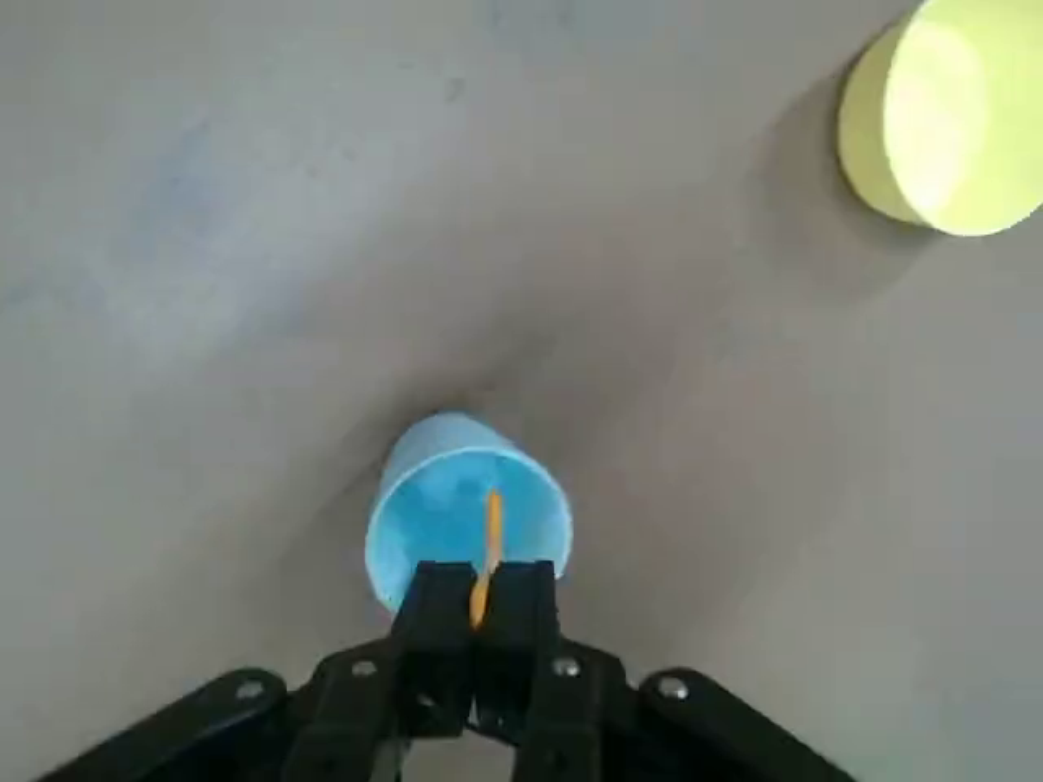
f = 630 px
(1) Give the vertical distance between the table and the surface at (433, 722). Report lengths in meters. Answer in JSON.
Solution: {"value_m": 0.199}
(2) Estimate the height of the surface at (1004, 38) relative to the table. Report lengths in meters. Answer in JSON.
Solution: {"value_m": 0.022}
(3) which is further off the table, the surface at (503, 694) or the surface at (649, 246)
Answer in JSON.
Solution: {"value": "surface at (503, 694)"}
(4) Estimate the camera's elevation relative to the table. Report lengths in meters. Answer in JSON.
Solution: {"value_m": 0.298}
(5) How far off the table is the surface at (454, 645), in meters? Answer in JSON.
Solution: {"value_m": 0.199}
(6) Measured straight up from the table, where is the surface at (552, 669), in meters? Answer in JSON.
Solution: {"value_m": 0.212}
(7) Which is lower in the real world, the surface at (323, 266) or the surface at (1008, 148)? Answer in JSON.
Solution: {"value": "surface at (323, 266)"}
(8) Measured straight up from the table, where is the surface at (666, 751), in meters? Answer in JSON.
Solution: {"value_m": 0.224}
